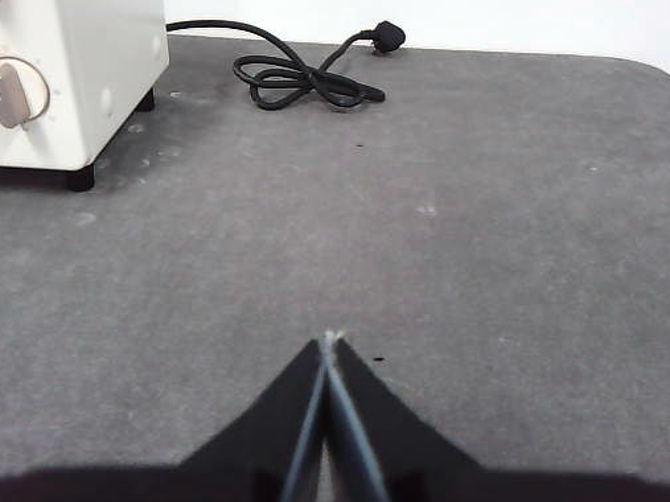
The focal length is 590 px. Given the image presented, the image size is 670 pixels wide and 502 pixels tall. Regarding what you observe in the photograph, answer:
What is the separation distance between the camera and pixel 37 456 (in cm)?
23.6

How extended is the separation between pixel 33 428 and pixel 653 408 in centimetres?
27.1

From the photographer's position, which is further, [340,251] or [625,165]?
[625,165]

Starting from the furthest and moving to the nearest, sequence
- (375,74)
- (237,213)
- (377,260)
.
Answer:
(375,74)
(237,213)
(377,260)

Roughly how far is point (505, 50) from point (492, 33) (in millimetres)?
29

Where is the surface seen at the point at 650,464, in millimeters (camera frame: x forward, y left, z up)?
(253, -132, -89)

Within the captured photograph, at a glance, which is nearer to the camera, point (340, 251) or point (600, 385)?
point (600, 385)

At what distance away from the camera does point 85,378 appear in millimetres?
270

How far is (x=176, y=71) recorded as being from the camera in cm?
60.1

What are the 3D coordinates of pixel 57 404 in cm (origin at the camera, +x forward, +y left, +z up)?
(25.7, 11.9, -6.6)

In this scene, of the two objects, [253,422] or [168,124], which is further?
[168,124]

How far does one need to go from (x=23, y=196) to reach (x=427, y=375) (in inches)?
11.23

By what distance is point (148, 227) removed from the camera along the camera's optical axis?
1.215 feet

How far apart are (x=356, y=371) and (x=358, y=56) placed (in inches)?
24.55

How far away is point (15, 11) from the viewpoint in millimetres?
309

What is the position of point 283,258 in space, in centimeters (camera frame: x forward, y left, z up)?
(35.4, 3.1, -0.4)

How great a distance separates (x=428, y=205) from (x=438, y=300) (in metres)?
0.103

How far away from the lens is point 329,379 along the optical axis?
10.8cm

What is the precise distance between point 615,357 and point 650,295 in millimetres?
65

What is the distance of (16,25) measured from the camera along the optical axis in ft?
1.030

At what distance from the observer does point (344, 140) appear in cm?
49.3

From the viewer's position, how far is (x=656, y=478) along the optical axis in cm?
24.7

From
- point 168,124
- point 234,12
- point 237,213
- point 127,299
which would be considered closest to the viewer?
point 127,299
